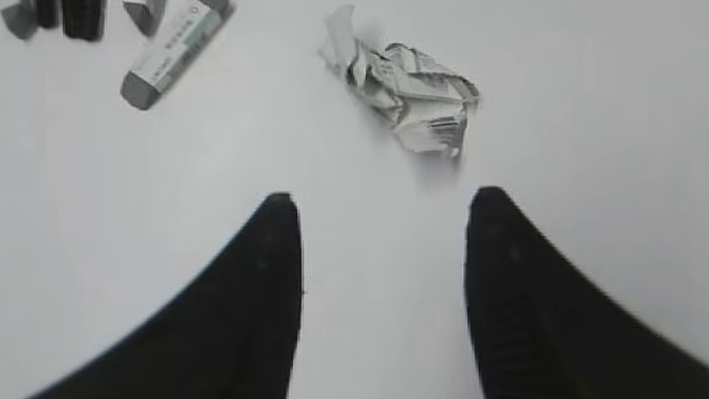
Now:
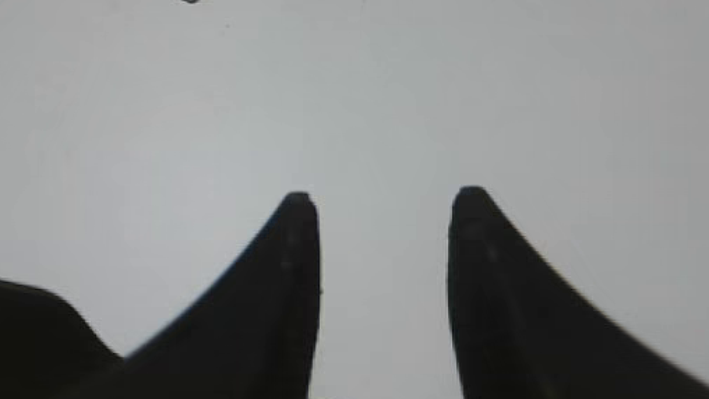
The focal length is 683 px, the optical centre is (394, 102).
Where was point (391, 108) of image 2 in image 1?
[412, 276]
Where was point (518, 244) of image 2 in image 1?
on the gripper
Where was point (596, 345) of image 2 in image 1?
on the gripper
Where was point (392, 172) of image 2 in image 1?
[413, 378]
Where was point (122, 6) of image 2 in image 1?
[53, 116]
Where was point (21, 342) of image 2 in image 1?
out of view
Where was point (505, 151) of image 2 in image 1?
hidden
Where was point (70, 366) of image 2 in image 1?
out of view
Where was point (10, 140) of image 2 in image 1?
out of view
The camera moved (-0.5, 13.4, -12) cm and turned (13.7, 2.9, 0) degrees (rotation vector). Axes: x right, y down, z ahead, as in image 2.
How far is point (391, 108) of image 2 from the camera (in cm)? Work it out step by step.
Match in image 1: (412, 276)
Lens distortion: small
Corrected for the turn = (412, 276) rotated by (-13.7, -2.9, 0) degrees = (377, 465)
Disparity in y = 465 - 108 = 357 px
Pixels from centre = 465 - 102 = 363 px
Depth = (focal length * move down - pixels from centre * move ahead) / disparity = (683 * 13.4 - 363 * (-12)) / 357 = (9152.2 - (-4356)) / 357 = 13508.2 / 357 = 37.8 cm
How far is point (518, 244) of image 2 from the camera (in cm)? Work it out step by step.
Match in image 1: it moves with the camera, so can't triangulate
Depth by eye ~ 9.8 cm
